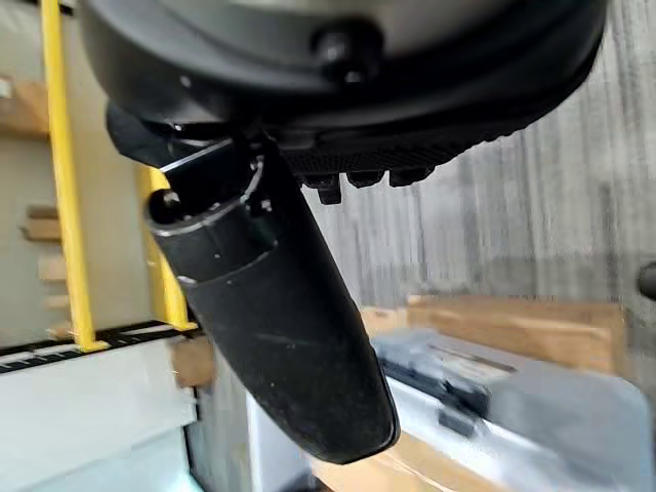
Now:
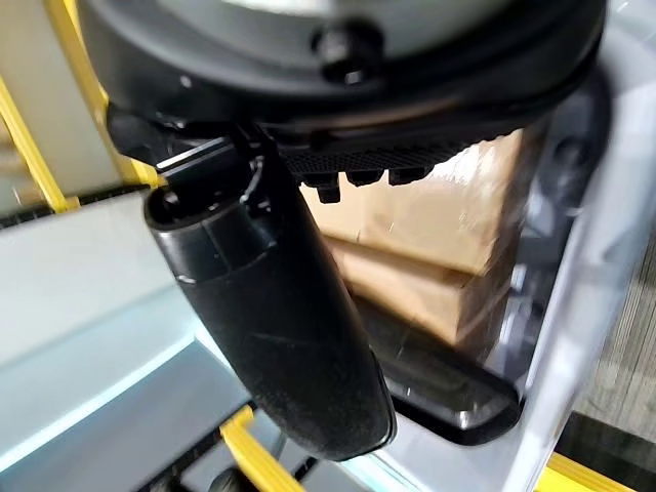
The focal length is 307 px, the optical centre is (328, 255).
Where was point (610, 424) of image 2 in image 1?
out of view
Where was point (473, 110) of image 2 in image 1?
on the gripper
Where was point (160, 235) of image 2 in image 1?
on the gripper
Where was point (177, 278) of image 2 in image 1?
on the gripper
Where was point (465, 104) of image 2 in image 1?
on the gripper
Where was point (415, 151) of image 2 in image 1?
on the gripper
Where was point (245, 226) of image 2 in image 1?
on the gripper
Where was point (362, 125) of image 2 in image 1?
on the gripper
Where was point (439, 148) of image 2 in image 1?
on the gripper
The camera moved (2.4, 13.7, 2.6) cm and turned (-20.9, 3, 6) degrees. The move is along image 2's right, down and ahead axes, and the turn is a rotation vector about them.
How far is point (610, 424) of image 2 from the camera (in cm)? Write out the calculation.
Match in image 1: out of view, so can't triangulate
Depth ≈ 63.4 cm
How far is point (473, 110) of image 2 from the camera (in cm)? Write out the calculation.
Match in image 1: it moves with the camera, so can't triangulate
Depth ≈ 5.4 cm
